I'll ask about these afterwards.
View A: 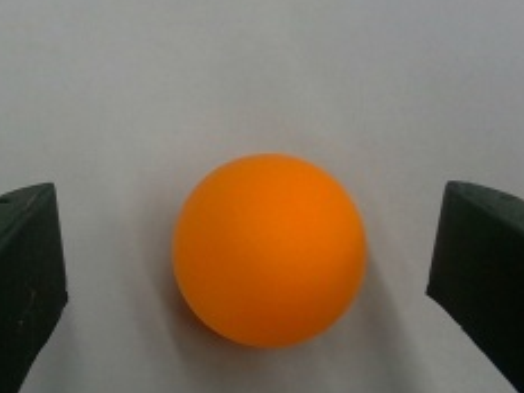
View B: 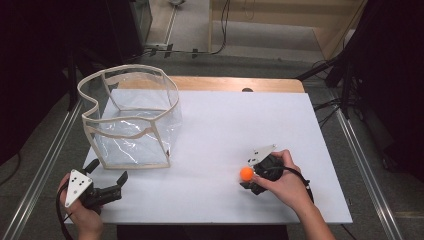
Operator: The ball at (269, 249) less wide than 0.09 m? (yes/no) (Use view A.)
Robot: yes
